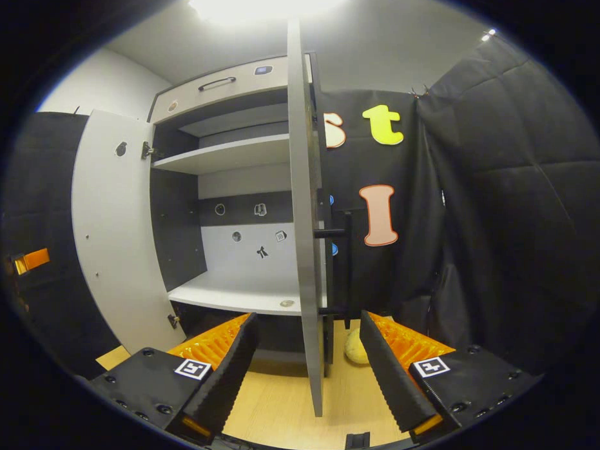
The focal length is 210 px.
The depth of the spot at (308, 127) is 0.16 m.
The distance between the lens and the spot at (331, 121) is 0.92 m.
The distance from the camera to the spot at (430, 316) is 0.82 m.
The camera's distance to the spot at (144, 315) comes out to 0.38 m.
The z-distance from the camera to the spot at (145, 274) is 0.42 m.
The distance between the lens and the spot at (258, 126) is 0.63 m.
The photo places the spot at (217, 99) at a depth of 0.39 m.
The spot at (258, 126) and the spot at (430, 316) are 1.25 m apart.
